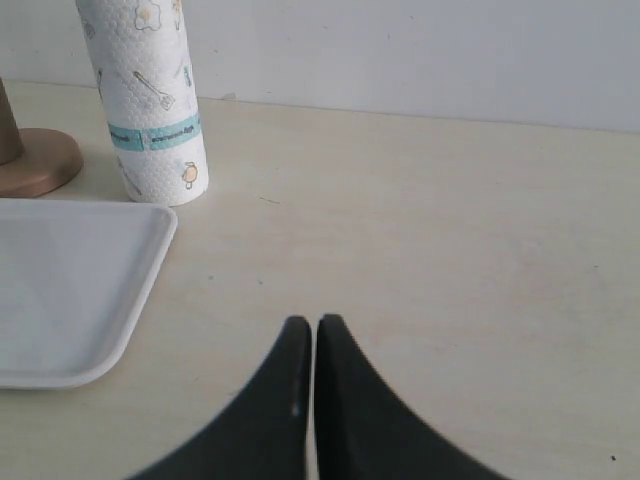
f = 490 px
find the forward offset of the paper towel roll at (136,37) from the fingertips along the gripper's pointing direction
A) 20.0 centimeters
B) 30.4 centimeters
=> B)
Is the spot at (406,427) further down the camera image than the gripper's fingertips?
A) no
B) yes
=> B)
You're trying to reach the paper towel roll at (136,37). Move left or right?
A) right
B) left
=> B)
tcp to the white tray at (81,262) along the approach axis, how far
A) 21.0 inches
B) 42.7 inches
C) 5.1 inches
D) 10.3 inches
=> D)
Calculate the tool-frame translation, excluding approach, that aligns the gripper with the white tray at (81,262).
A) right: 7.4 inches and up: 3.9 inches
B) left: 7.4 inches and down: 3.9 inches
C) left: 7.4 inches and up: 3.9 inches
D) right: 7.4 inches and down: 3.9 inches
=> B)
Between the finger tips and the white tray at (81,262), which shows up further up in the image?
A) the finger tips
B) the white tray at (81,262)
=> B)
